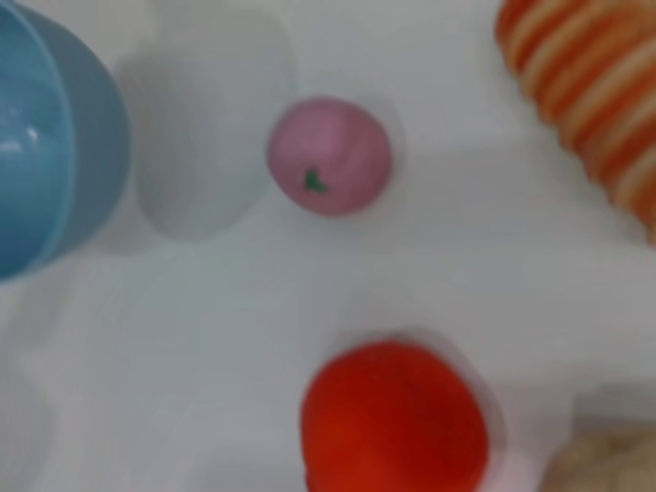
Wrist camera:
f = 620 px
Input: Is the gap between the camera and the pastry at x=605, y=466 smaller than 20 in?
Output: yes
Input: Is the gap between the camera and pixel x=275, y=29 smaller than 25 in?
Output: yes
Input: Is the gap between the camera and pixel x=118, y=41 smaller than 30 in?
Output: yes
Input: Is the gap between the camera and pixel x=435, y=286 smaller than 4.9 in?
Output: no
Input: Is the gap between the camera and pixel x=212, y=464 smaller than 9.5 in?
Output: no
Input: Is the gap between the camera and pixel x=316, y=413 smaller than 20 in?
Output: yes
